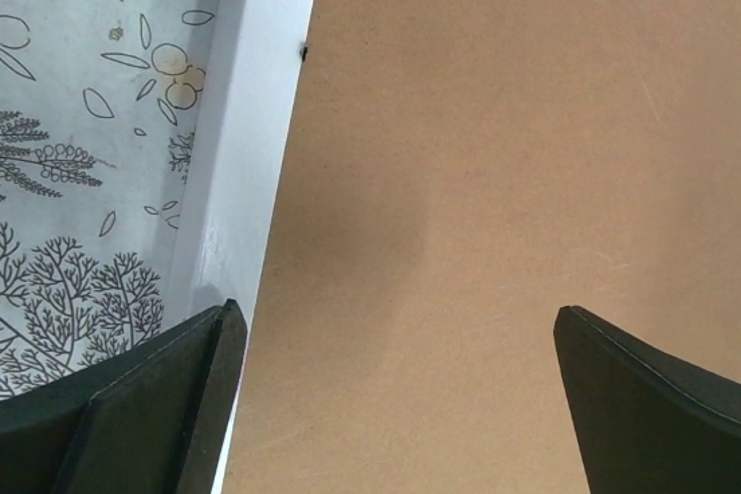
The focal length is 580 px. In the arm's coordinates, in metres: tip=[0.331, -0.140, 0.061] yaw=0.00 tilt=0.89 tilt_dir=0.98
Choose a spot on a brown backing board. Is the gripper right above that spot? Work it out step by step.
Brown backing board: at (579, 138)
Where the gripper would land: (330, 282)
Offset right in the image ≈ 0.108 m
Offset up in the image ≈ 0.044 m
Image right, in the arm's axes = (cos(yaw), sin(yaw)) = (cos(0.00), sin(0.00)) = (1.000, 0.000)
Image up, in the arm's axes = (-sin(yaw), cos(yaw)) = (0.000, 1.000)
Move = offset right · image right + offset up · image up = 0.108 · (1.000, 0.000) + 0.044 · (0.000, 1.000) = (0.108, 0.044) m
Goal = tip + move = (0.331, -0.140) + (0.108, 0.044) = (0.439, -0.096) m
Length of the move = √(0.108² + 0.044²) = 0.117 m
Lined up (within 0.02 m)? 0.117 ≥ 0.02, so no
